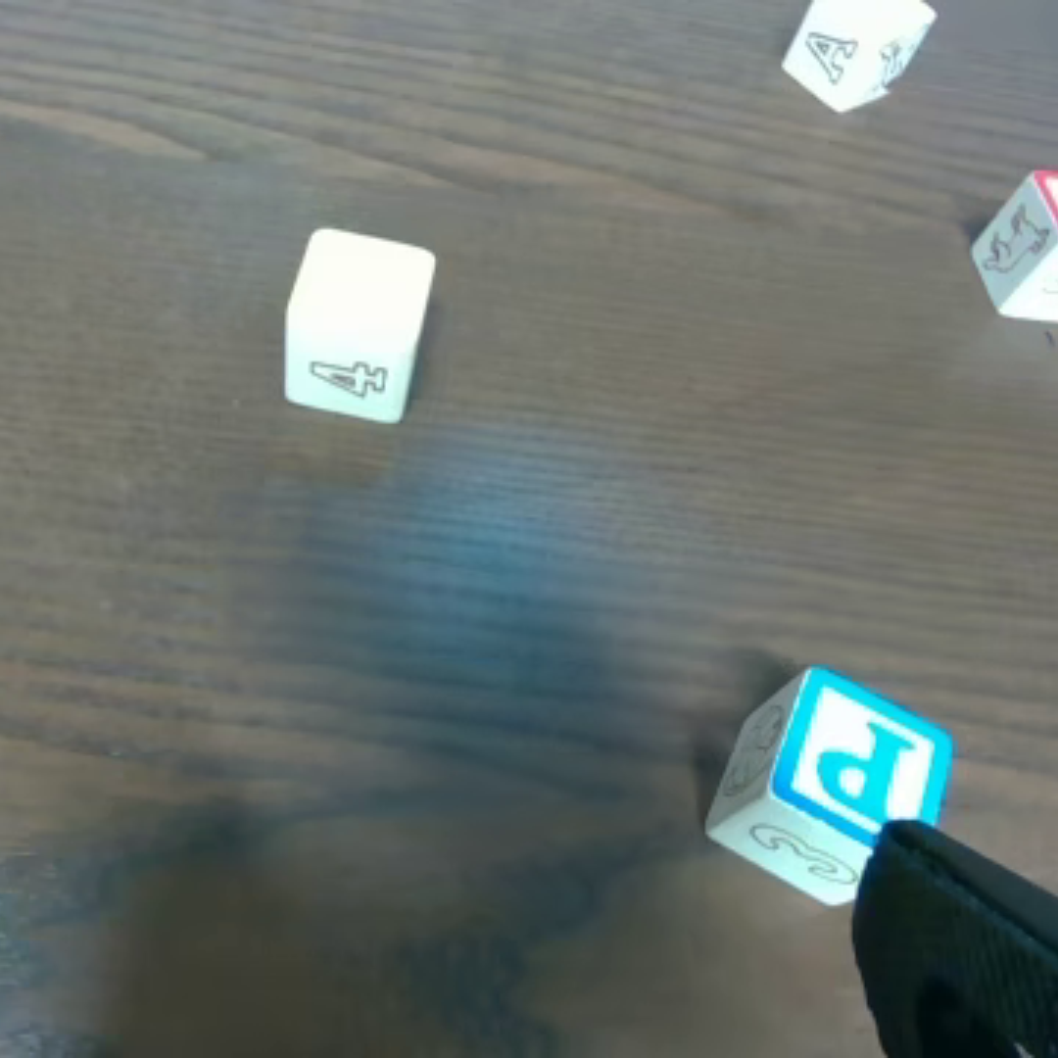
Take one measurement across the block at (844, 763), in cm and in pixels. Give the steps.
Real span ≈ 4.0 cm
Endpoints: (784, 878), (881, 696)
Apparent span = sqrt((881 - 784)^2 + (878 - 696)^2) = 206 px
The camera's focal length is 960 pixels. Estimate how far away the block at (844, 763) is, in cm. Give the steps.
Distance = focal length * real span / apparent span = 960 * 4.0 / 206 = 18.6 cm
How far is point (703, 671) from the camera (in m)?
0.21
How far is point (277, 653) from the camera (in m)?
0.20
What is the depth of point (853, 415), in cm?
25.7
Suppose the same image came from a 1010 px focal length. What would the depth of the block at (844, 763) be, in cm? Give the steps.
Distance = focal length * real span / apparent span = 1010 * 4.0 / 206 = 19.6 cm
